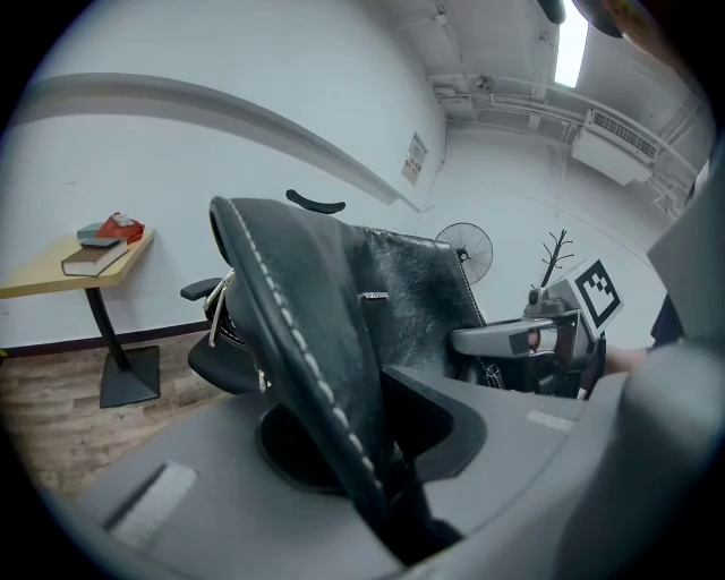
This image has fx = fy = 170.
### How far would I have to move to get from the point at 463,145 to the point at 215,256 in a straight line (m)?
The real-world distance between the point at 463,145 and the point at 215,256 is approximately 3.14 meters.

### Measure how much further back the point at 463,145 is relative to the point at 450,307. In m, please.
From the viewpoint, the point at 463,145 is farther than the point at 450,307 by approximately 1.64 meters.

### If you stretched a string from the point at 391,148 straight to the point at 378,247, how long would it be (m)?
A straight line from the point at 391,148 to the point at 378,247 would be 1.73 meters long.

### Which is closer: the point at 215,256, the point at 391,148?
Out of the point at 215,256 and the point at 391,148, closest to the camera is the point at 215,256.

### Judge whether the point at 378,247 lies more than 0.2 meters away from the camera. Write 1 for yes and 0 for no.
0

